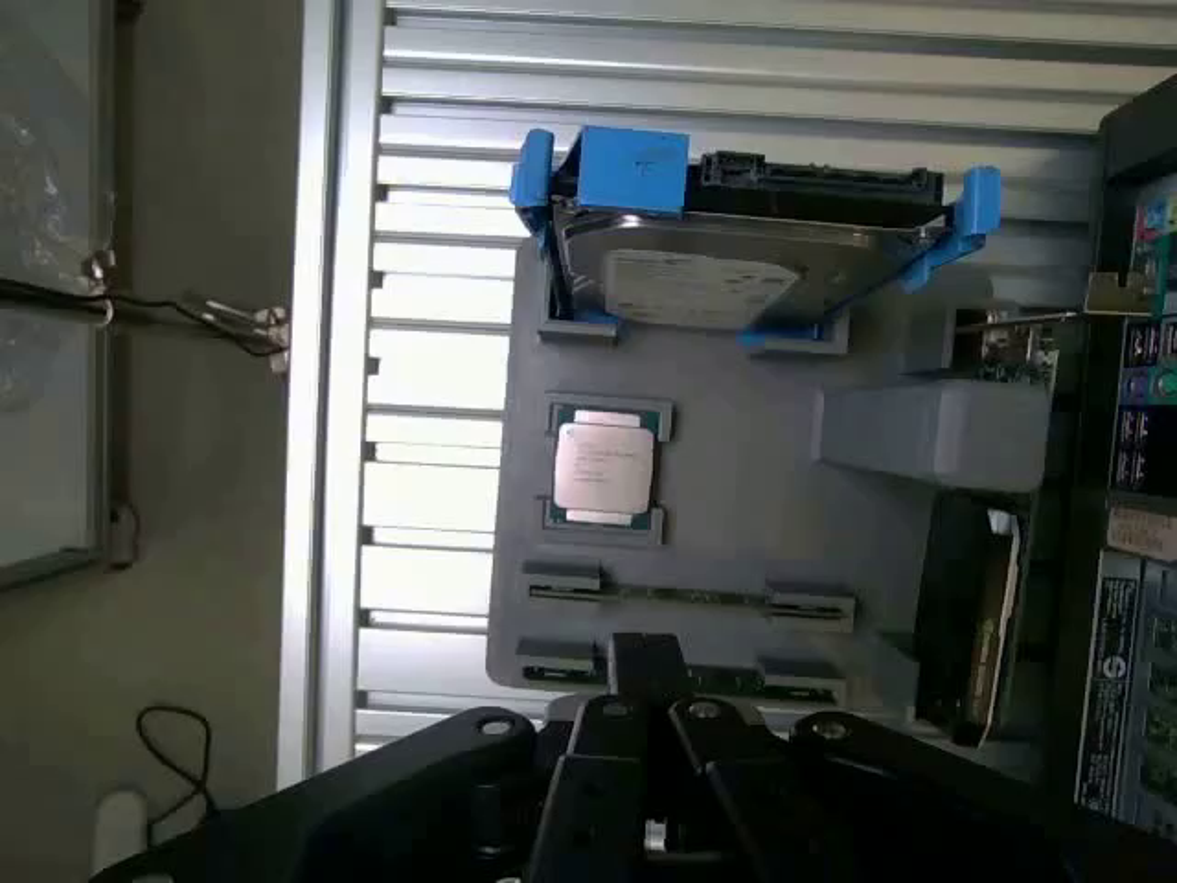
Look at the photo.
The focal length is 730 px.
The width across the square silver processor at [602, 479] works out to 0.042 meters.
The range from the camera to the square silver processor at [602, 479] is 0.317 meters.
